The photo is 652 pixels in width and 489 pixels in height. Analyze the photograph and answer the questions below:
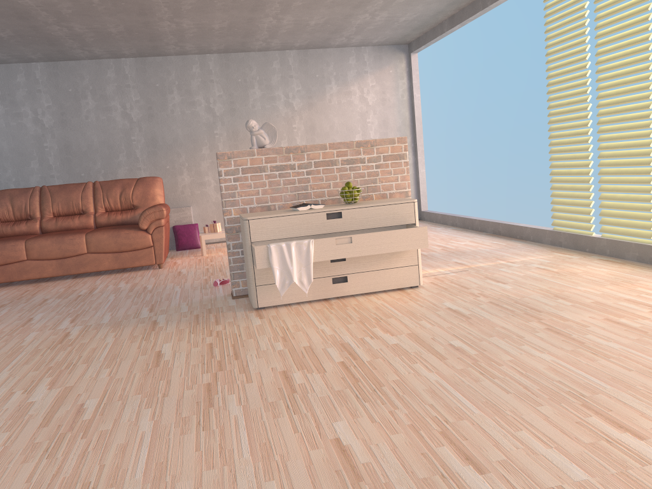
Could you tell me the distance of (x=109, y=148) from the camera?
7216 mm

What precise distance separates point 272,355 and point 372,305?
98cm

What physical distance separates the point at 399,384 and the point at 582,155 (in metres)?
3.24

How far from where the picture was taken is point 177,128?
736cm

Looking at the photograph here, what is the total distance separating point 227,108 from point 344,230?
14.2 feet

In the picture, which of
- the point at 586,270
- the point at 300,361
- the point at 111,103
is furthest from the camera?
the point at 111,103

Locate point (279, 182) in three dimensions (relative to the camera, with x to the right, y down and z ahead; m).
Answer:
(-0.33, -0.45, 4.07)

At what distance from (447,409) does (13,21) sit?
5.33m

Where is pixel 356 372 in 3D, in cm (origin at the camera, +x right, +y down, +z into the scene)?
(13, 55, 243)

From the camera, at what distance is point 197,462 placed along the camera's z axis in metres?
1.78

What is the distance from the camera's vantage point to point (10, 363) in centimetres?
301

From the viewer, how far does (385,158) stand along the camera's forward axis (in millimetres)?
4218

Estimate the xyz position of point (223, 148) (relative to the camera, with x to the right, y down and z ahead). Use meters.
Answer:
(-1.36, -1.28, 7.51)

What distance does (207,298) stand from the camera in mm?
4180

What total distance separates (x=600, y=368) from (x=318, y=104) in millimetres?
6104

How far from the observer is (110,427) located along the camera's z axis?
2.10m

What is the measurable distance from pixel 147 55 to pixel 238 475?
257 inches

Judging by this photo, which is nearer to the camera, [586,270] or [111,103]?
[586,270]

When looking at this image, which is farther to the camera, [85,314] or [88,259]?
[88,259]

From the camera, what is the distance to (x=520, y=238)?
18.4 feet

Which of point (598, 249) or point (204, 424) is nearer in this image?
point (204, 424)

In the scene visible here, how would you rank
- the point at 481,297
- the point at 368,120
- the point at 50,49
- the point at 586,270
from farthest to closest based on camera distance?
the point at 368,120 → the point at 50,49 → the point at 586,270 → the point at 481,297

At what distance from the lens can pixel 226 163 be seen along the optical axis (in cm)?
398
